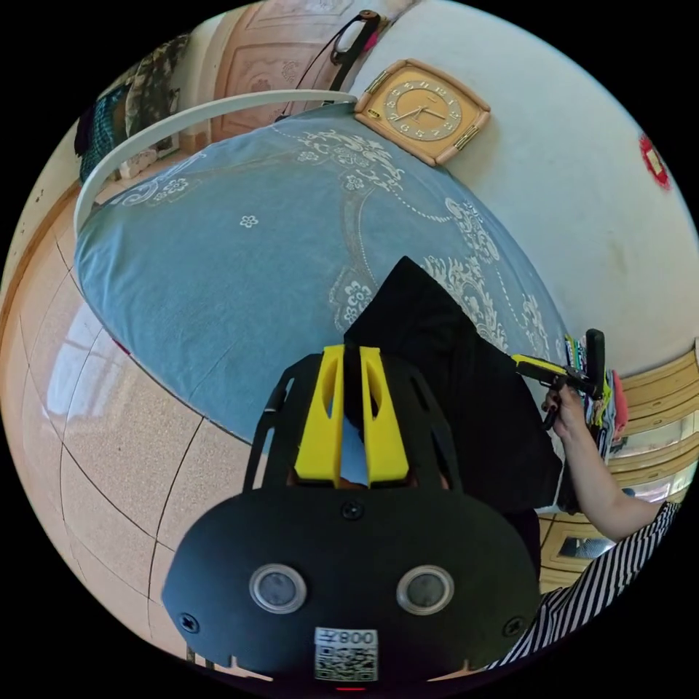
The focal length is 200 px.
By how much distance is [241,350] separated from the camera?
213mm

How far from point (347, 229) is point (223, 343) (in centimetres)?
27.3

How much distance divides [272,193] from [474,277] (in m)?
0.506

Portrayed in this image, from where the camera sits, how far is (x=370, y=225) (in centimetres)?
34.6

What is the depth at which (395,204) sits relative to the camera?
15.72 inches

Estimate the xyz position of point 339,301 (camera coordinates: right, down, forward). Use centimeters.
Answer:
(-1.7, -7.6, 28.0)

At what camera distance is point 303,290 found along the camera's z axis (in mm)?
260

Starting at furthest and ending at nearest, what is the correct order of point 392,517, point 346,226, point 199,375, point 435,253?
point 435,253
point 346,226
point 199,375
point 392,517

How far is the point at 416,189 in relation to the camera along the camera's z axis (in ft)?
1.522

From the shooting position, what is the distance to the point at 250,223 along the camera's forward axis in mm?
246

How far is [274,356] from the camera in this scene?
228mm

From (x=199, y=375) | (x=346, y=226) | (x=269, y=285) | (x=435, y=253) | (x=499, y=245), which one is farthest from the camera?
(x=499, y=245)

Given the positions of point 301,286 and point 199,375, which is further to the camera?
point 301,286

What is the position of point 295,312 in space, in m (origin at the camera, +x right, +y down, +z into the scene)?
(-0.070, -0.055, 0.250)

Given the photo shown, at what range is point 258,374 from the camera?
0.710 feet

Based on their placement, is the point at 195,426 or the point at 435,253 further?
the point at 195,426

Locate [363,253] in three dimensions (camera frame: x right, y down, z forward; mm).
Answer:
(20, -173, 319)

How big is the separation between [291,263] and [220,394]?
0.631 feet

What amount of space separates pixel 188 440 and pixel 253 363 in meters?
0.772

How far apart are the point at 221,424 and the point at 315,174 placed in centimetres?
48.1

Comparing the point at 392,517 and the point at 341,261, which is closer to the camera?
the point at 392,517

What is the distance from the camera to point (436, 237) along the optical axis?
43.2cm

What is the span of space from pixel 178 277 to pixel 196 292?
0.125ft
